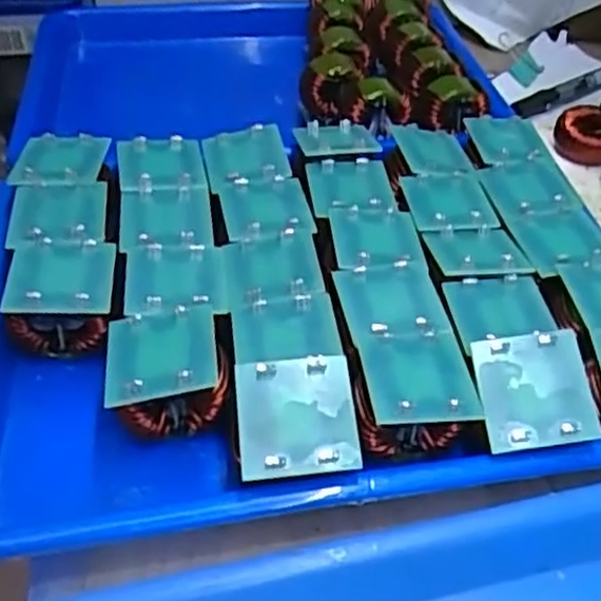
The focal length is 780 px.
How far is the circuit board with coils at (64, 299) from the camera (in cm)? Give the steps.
Edge pixels: (0, 300), (112, 299)
Physical size ≈ 5.3 cm
Apparent size = √((112 - 0)² + (300 - 299)²) = 112 px
Depth = focal length × physical size / apparent size = 780 × 5.3 / 112 = 36.9 cm
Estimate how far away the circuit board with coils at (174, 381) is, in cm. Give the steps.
Edge pixels: (173, 311), (173, 435)
Physical size ≈ 5.4 cm
Apparent size = 435 - 311 = 124 px
Depth = focal length × physical size / apparent size = 780 × 5.4 / 124 = 34.0 cm
